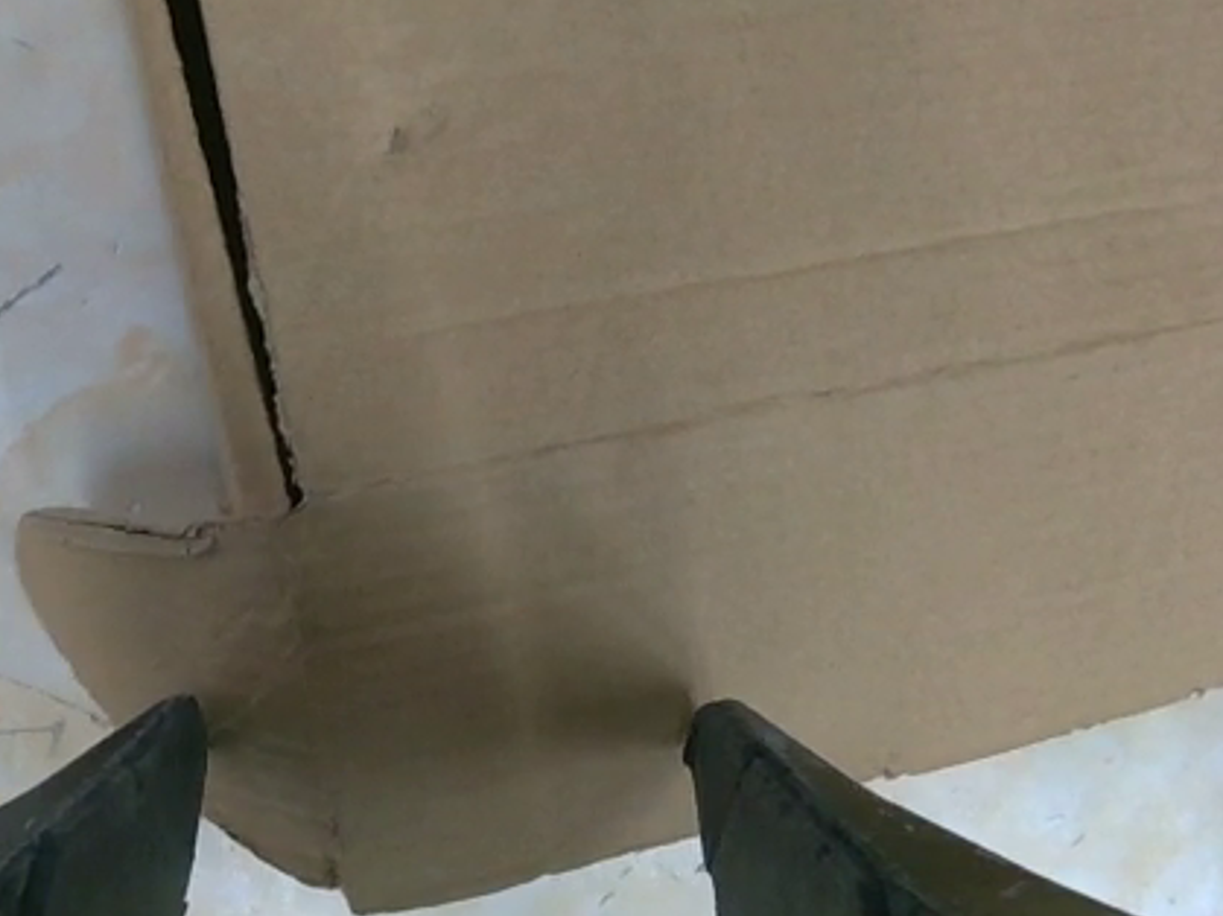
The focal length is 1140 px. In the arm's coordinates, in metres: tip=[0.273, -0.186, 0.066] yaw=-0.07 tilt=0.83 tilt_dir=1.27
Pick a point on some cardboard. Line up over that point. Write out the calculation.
Cardboard: at (821, 304)
Where the gripper would land: (462, 731)
Gap right in the picture ≈ 0.044 m
Gap up in the picture ≈ 0.055 m
Picture right, in the arm's axes = (cos(yaw), sin(yaw)) = (cos(-0.07), sin(-0.07)) = (0.998, -0.070)
Picture up, in the arm's axes = (-sin(yaw), cos(yaw)) = (0.070, 0.998)
Move = gap right × picture right + gap up × picture up = 0.044 × (0.998, -0.070) + 0.055 × (0.070, 0.998) = (0.048, 0.052) m
Goal = tip + move = (0.273, -0.186) + (0.048, 0.052) = (0.321, -0.134) m
Distance to move = √(0.048² + 0.052²) = 0.071 m
Lined up before moving (within 0.02 m)? 0.071 ≥ 0.02, so no
